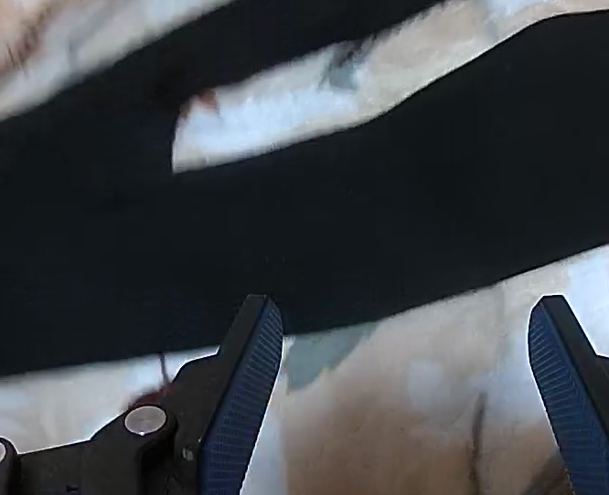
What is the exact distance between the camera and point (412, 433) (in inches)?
7.93

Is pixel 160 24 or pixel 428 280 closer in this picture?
pixel 428 280

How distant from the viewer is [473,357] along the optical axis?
0.670 feet

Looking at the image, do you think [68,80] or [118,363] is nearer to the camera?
[118,363]

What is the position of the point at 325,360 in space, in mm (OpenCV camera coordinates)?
(8, 48, 235)

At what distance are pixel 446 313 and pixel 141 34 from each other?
41.0cm

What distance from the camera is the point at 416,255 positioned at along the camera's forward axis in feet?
0.765

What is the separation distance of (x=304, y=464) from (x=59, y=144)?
28.0 cm

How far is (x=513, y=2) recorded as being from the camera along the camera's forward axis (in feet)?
0.870

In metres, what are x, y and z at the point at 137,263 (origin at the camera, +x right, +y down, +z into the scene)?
(-0.091, 0.010, 0.300)

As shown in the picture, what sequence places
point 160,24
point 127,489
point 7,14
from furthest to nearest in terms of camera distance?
point 7,14 > point 160,24 > point 127,489

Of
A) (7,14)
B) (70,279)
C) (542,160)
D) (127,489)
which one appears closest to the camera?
(127,489)

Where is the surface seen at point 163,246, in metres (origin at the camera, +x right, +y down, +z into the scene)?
(-0.076, 0.001, 0.299)

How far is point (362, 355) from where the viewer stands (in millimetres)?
228

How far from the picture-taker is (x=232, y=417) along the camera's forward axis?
0.091m

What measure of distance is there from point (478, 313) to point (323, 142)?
5.09 inches

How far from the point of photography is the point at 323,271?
25.1cm

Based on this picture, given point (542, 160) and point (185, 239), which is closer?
point (542, 160)

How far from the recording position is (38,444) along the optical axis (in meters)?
0.271

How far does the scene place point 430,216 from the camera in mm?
236

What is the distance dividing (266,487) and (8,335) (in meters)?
0.194

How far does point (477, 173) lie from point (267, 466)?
0.152 m

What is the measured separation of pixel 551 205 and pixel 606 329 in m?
0.057
